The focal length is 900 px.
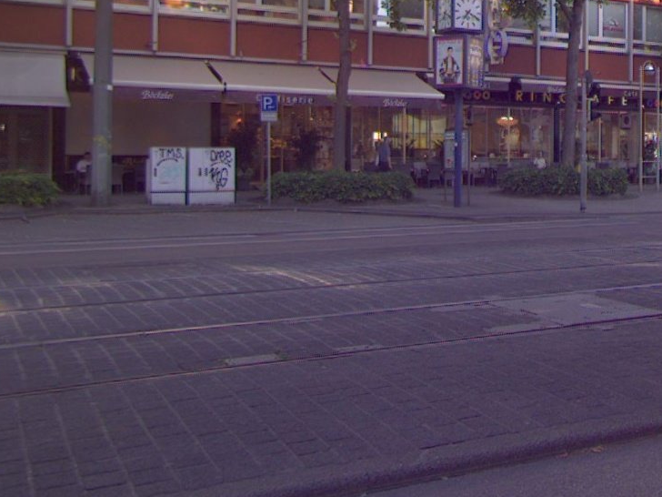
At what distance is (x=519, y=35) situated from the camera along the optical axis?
105 feet

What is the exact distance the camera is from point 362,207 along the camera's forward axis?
881 inches

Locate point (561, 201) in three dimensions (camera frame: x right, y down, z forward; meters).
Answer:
(6.07, -1.12, 23.23)

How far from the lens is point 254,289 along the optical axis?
8.80 meters

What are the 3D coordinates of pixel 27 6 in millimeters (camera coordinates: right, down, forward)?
(-8123, -6432, 26480)

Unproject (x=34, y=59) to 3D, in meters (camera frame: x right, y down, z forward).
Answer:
(-7.90, -5.02, 26.46)

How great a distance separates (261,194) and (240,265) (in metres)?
14.3

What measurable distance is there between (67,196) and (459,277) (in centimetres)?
1663

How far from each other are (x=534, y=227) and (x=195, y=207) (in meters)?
9.12

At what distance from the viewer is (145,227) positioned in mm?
18332

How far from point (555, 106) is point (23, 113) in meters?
19.0

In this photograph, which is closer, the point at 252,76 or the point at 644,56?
the point at 252,76

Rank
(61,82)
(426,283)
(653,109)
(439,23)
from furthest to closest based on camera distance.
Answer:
(653,109) → (61,82) → (439,23) → (426,283)

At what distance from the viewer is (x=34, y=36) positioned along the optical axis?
2664 cm

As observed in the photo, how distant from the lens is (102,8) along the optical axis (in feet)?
76.1

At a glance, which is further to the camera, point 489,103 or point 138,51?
point 489,103

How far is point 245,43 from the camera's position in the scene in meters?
28.6

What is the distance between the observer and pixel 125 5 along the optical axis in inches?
1075

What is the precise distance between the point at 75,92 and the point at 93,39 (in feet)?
19.7

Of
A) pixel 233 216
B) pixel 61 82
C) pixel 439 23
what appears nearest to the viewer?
pixel 233 216

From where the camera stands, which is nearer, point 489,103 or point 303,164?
point 303,164

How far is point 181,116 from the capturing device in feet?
98.8

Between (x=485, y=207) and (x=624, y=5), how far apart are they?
16.9 metres
